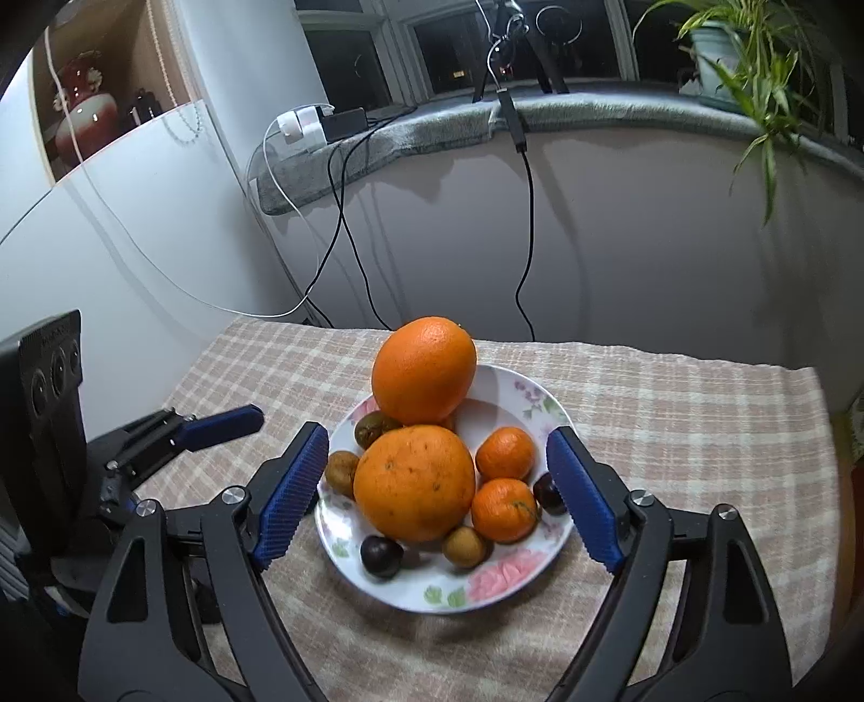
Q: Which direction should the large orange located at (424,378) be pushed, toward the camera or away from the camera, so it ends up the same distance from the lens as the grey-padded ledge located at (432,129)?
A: Away from the camera.
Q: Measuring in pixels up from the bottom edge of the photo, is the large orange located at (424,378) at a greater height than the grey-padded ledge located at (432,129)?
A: No.
